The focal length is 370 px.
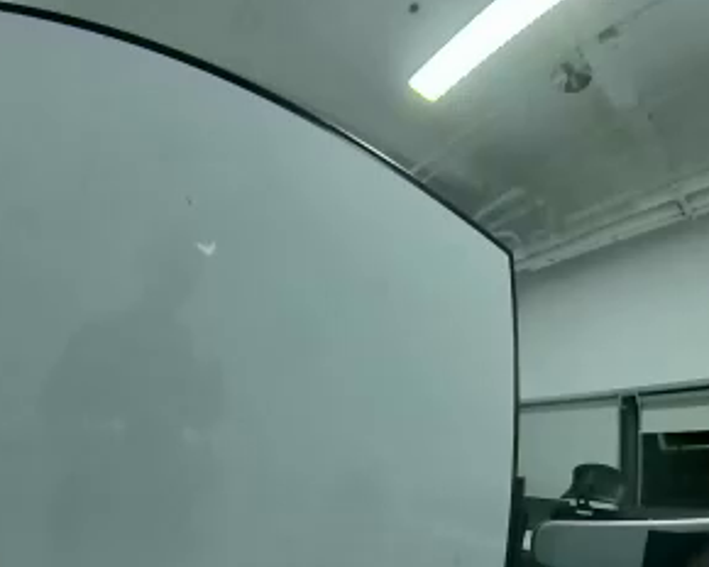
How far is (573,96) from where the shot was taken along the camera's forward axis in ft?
6.834

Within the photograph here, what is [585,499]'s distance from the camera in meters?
1.260

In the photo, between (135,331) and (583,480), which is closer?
(135,331)

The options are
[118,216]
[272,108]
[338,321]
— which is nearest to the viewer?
[118,216]

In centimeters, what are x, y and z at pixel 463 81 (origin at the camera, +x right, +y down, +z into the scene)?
(62.7, -118.7, 213.2)

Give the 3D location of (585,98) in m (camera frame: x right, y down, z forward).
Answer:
(1.364, -1.168, 2.078)

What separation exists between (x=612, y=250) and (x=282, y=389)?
2983 millimetres

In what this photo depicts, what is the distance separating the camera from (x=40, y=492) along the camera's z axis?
0.739 feet

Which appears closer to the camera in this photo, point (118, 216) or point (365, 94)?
point (118, 216)

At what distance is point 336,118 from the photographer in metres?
2.433

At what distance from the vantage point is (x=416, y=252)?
67.5 centimetres

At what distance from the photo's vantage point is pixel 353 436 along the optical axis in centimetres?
45.8

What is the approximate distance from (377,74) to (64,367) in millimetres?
2313

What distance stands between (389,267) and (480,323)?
0.819 ft

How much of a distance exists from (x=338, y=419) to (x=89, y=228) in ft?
1.222

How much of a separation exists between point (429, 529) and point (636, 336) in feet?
8.186

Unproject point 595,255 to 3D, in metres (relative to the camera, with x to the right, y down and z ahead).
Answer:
(1.821, -0.294, 2.671)

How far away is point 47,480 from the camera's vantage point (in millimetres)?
234

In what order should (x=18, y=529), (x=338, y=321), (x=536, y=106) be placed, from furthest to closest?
(x=536, y=106) → (x=338, y=321) → (x=18, y=529)

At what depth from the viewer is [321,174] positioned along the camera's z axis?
59.2cm

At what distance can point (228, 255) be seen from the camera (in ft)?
1.448

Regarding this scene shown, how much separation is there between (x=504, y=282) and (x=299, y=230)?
0.540 metres

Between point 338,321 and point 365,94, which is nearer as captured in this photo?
point 338,321
